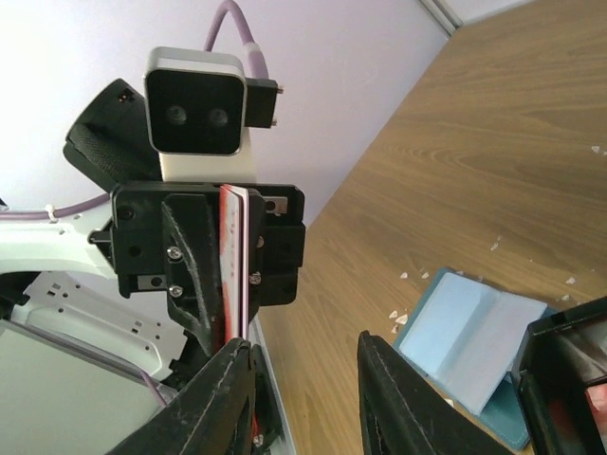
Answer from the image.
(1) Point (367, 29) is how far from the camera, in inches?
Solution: It's 29.4 in away.
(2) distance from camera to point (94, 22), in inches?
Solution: 24.8 in or so.
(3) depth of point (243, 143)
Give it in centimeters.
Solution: Its depth is about 18.9 cm.
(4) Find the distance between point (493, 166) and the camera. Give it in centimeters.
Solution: Estimated at 43.6 cm.
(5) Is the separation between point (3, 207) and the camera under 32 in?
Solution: Yes.
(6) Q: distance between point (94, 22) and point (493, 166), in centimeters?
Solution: Around 67.7 cm, point to point.
